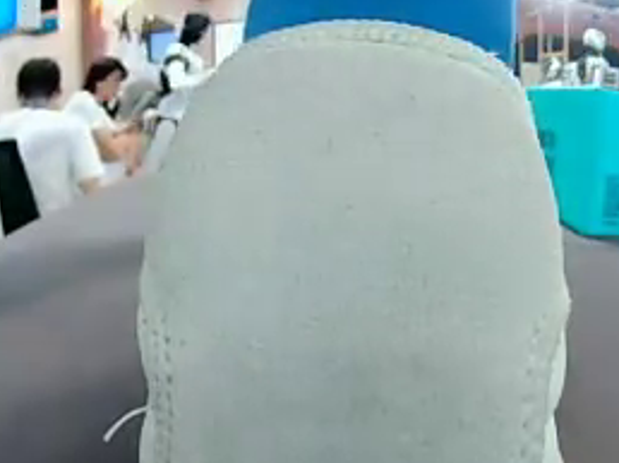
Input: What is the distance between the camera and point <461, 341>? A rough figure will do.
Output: 6 centimetres
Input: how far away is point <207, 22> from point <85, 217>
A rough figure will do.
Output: 298 centimetres
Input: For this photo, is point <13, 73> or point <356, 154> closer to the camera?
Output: Point <356, 154>
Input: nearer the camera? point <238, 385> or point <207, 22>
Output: Point <238, 385>
